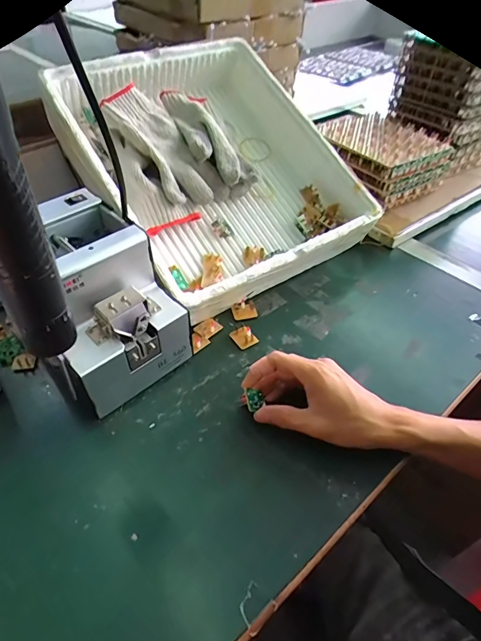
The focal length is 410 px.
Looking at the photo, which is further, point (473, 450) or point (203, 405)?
point (203, 405)

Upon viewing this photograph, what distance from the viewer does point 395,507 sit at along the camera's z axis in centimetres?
105.0

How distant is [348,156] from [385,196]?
3.31 inches

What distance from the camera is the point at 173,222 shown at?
0.53 m

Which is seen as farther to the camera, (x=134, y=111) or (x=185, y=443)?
(x=134, y=111)

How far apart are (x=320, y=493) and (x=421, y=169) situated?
50.6 centimetres

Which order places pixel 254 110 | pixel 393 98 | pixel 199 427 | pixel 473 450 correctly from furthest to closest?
1. pixel 393 98
2. pixel 254 110
3. pixel 199 427
4. pixel 473 450

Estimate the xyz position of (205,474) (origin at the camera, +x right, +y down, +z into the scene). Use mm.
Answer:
(-34, 148, 393)

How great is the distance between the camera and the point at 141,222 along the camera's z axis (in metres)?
0.52

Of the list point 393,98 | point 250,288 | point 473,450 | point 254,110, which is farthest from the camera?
point 393,98

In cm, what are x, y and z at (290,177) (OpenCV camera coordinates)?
(7.7, -22.2, 63.5)

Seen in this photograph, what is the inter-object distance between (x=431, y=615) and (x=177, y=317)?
1.479ft

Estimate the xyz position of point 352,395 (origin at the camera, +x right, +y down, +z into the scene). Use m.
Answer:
(0.102, 0.068, 0.372)

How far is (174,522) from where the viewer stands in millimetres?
385

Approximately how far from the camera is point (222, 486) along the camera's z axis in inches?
15.29

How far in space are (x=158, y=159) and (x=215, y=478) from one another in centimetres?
38.5

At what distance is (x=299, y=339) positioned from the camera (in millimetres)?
497

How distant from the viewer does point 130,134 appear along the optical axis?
1.714ft

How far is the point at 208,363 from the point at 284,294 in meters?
0.15

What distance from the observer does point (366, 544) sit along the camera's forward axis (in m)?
0.55

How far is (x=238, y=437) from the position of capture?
408mm

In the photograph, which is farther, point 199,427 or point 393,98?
point 393,98

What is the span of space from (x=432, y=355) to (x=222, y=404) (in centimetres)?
35.9
